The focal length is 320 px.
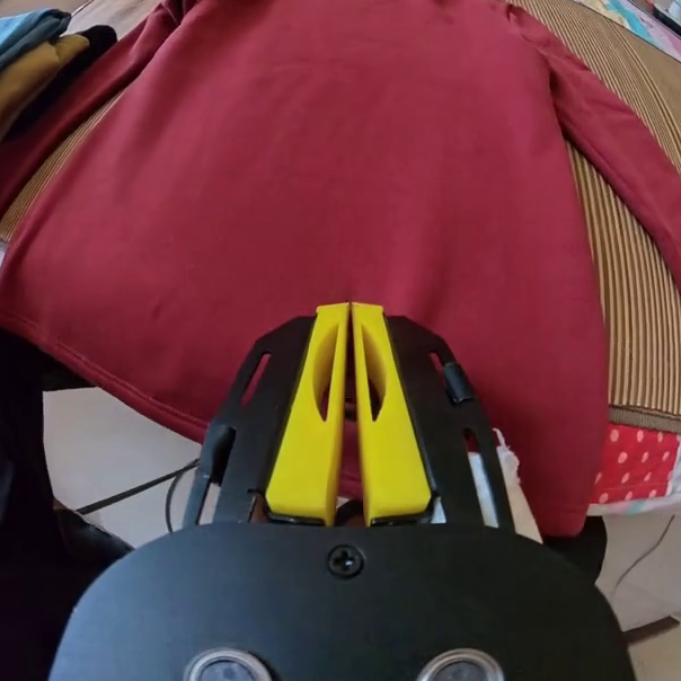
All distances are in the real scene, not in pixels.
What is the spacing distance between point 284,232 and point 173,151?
0.462 ft

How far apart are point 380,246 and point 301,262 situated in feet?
0.171

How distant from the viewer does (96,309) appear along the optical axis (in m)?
0.195

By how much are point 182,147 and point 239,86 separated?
8.5 centimetres

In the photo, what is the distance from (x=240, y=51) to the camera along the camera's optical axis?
9.57 inches

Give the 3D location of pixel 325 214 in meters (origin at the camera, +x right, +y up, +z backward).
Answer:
(-0.011, 0.086, -0.206)

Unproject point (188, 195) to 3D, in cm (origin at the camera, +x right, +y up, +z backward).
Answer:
(-11.7, 10.9, -21.0)

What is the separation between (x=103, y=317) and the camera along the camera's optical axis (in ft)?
0.636

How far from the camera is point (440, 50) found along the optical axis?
23.6 centimetres

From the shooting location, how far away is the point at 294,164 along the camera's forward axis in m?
0.214

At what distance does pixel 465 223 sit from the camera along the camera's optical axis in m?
0.195

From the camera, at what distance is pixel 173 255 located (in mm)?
201

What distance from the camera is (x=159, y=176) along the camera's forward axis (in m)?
0.217

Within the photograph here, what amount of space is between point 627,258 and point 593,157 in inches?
4.43

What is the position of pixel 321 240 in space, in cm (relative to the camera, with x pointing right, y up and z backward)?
(-1.2, 6.6, -20.2)

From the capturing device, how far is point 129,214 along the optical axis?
212 mm

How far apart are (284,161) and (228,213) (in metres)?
0.059

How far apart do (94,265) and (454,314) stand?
0.268 metres
